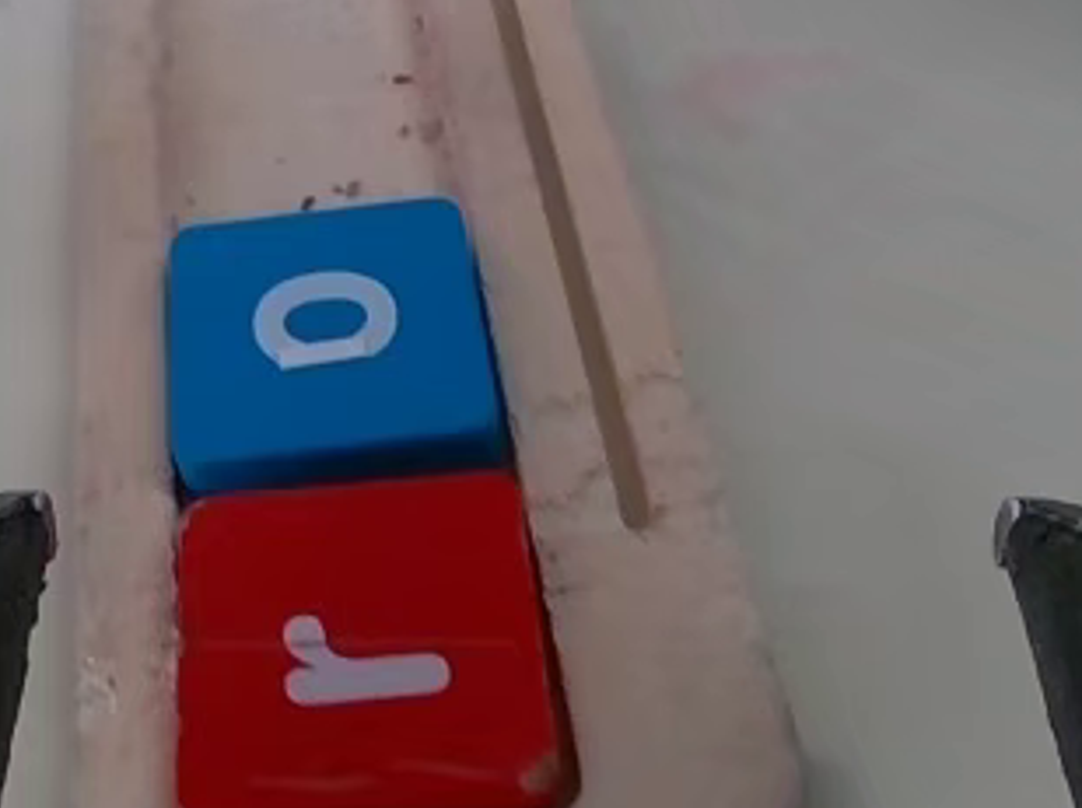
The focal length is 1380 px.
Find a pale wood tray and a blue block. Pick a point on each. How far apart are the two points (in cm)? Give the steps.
Pale wood tray: at (327, 12), depth: about 15.6 cm
Blue block: at (327, 330), depth: about 12.8 cm
Offset in the image plane: about 3.9 cm
Depth offset = 15.6 - 12.8 = 2.8 cm
Straight-line distance = sqrt(offset in the image plane^2 + depth offset^2) = sqrt(3.9^2 + 2.8^2) = 4.8 cm
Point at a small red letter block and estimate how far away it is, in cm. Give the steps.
Position in the image: (369, 697)
Edge pixels: (179, 681), (544, 641)
Apparent size = sqrt((544 - 179)^2 + (681 - 641)^2) = 367 px
Actual size: about 2.9 cm
Distance from the camera = focal length * actual size / apparent size = 1380 * 2.9 / 367 = 10.9 cm
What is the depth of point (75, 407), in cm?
12.4
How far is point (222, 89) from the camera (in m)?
0.149
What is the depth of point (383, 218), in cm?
13.7
